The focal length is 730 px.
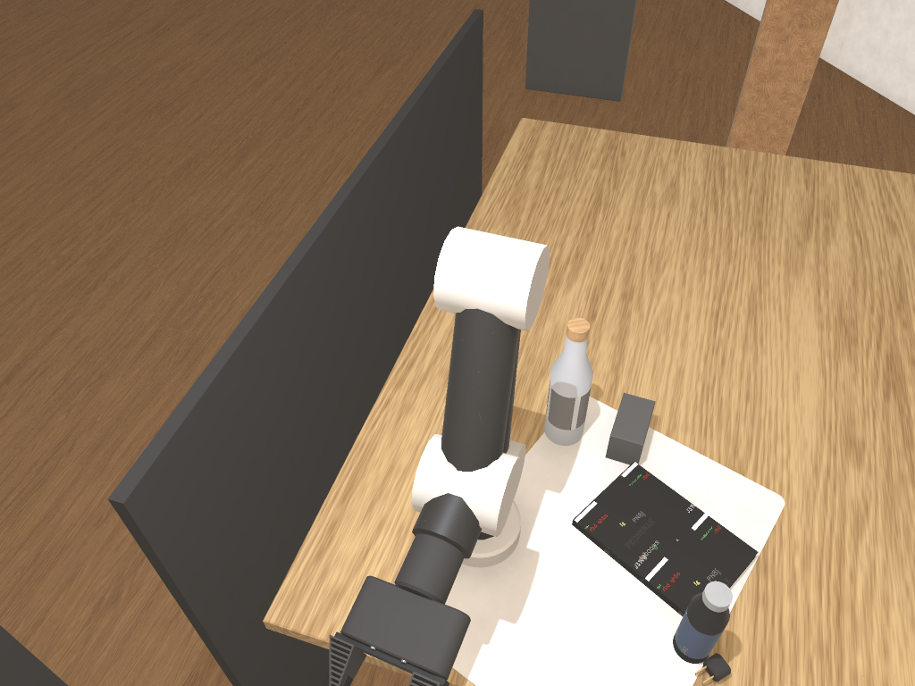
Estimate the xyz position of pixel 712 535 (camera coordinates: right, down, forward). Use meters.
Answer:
(0.349, 0.263, 1.002)

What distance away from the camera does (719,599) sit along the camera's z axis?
0.805 m

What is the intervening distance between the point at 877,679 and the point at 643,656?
27.8 cm

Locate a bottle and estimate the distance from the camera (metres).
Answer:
(703,623), 0.826 metres

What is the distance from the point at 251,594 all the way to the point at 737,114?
2741mm

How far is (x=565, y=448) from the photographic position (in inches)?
44.21

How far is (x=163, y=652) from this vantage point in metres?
1.748

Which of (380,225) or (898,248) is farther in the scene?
(898,248)

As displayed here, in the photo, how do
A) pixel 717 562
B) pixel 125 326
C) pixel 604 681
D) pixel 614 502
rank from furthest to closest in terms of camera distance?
pixel 125 326
pixel 614 502
pixel 717 562
pixel 604 681

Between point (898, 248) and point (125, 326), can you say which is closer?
point (898, 248)

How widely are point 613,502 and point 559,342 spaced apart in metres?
0.335

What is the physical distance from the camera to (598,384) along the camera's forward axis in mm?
1214

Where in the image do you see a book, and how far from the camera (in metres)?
[662, 538], 1.001 metres

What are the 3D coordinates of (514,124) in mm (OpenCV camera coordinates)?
(265, -1019, 3417)

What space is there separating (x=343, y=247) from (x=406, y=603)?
655 mm

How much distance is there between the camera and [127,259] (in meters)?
2.779

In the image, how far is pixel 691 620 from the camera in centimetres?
84.2

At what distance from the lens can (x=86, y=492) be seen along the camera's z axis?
206.3 centimetres

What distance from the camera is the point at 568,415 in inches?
42.25
